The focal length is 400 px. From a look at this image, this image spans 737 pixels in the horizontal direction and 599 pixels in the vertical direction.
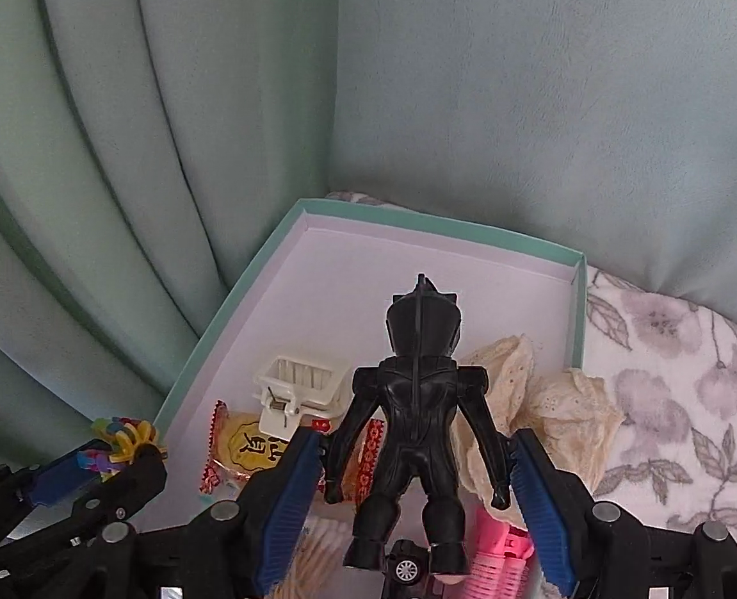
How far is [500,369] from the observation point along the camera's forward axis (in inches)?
6.99

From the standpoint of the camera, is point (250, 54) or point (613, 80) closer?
point (613, 80)

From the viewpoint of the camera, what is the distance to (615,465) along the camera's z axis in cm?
18.5

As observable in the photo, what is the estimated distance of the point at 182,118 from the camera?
7.55 inches

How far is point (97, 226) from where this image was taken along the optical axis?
0.578ft

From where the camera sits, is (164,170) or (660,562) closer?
(660,562)

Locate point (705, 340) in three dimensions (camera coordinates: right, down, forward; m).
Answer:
(0.257, 0.026, 0.219)

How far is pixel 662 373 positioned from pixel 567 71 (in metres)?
0.21

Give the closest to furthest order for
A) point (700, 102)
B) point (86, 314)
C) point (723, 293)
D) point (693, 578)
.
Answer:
point (693, 578) → point (700, 102) → point (86, 314) → point (723, 293)

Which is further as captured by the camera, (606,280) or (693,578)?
(606,280)

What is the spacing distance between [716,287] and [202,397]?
0.39 m

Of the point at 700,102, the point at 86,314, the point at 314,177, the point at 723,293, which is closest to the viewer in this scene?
the point at 700,102

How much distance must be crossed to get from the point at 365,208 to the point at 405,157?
0.05 metres

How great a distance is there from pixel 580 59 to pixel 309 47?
0.18m

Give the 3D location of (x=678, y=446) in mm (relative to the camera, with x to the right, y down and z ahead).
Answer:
(197, 91, 181)

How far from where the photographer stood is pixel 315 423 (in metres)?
0.20

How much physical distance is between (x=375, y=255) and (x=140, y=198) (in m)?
0.18

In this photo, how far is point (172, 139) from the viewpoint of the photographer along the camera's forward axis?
200mm

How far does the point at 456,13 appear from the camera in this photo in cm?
17.3

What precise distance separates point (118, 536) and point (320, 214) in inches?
11.39

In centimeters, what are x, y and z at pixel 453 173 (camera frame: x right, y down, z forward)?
(6.0, -9.2, 27.2)

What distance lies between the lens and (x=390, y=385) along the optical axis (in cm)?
11.9

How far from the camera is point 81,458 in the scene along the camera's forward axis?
14.9cm
